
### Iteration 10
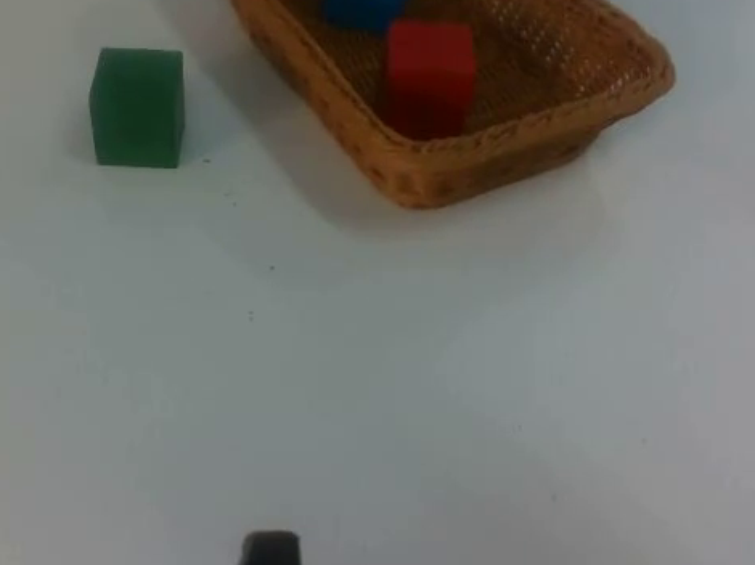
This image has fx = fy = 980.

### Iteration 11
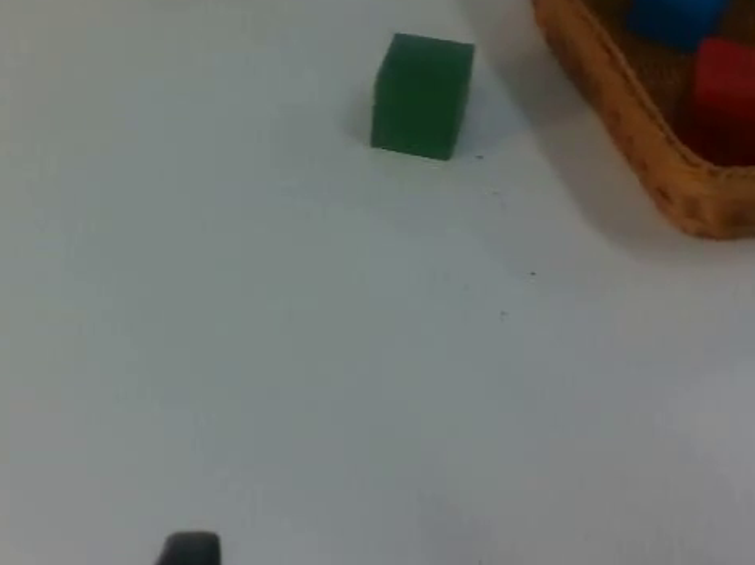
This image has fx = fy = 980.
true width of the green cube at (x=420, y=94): 54 millimetres.
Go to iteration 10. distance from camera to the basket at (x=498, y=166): 556 millimetres.
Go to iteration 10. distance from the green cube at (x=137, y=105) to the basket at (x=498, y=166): 206 millimetres.
